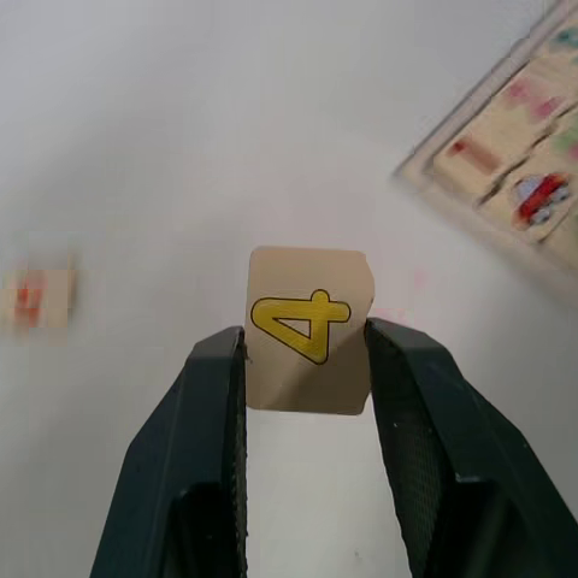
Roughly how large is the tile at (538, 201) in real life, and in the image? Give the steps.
Physical size ~ 2.8 cm
Edge pixels: (507, 174), (561, 220)
Size in pixels = sqrt((561 - 507)**2 + (220 - 174)**2) = 71 px
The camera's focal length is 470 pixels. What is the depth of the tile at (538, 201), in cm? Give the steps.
Distance = focal length * physical size / size in pixels = 470 * 2.8 / 71 = 18.5 cm
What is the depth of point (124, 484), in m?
0.062
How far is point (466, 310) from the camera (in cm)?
18.9
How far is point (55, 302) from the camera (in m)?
0.215
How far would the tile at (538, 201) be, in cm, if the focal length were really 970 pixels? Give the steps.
Distance = focal length * physical size / size in pixels = 970 * 2.8 / 71 = 38.3 cm
